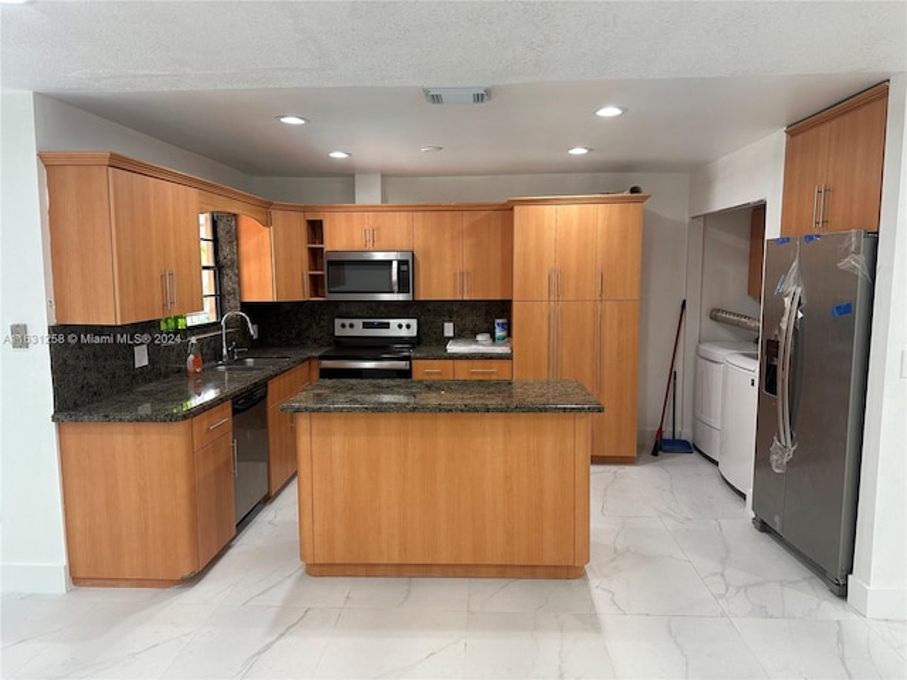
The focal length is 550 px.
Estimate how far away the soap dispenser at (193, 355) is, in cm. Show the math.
Edges: (193, 338), (193, 375)
Physical span: about 24.7 cm
Span in pixels = 375 - 338 = 37 px
Depth = focal length * physical span / span in pixels = 550 * 24.7 / 37 = 367.2 cm
